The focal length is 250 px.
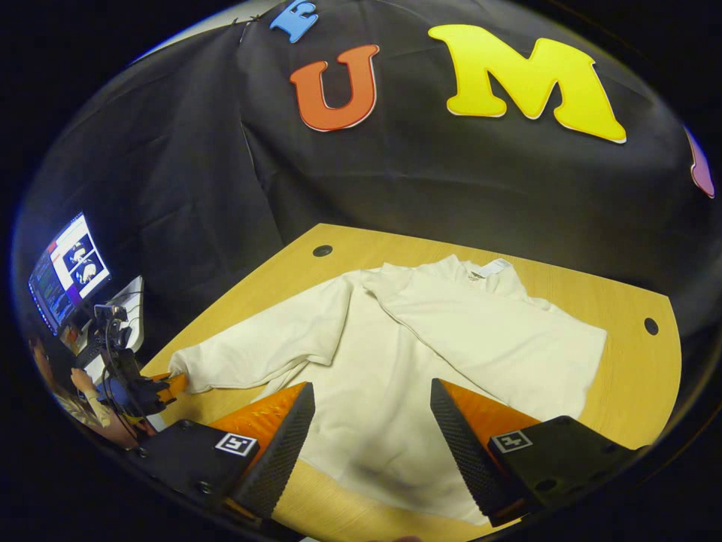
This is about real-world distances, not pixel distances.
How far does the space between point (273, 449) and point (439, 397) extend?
103 mm

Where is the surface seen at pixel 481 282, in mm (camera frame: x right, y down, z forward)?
(238, 25, 434)

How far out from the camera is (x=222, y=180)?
75.7cm

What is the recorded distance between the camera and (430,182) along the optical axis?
0.510m

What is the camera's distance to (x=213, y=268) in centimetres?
97.2

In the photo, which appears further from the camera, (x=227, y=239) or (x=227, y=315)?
(x=227, y=239)

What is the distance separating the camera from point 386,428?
0.755ft

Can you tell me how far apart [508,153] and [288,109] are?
2.117ft

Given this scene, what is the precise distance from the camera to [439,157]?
0.453 metres

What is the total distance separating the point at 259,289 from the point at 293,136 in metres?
0.542

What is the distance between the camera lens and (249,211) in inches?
34.29

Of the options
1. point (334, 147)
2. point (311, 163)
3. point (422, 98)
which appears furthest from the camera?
point (311, 163)

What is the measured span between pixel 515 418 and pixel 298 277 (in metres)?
0.560

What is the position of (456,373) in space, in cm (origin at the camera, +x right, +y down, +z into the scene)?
(13.1, 16.1, 28.5)

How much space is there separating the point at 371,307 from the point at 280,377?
8.49 inches

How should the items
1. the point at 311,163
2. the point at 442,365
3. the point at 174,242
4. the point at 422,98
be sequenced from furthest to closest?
the point at 174,242
the point at 311,163
the point at 422,98
the point at 442,365

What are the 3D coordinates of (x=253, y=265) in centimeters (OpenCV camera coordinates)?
(-47.4, -3.0, 98.2)

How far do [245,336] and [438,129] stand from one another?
24.31 inches

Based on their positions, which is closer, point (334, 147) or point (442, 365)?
point (442, 365)

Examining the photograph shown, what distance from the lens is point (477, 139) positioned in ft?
1.216

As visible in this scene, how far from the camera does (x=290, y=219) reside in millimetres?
931

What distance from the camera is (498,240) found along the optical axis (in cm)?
50.3

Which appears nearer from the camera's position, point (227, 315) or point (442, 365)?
point (442, 365)
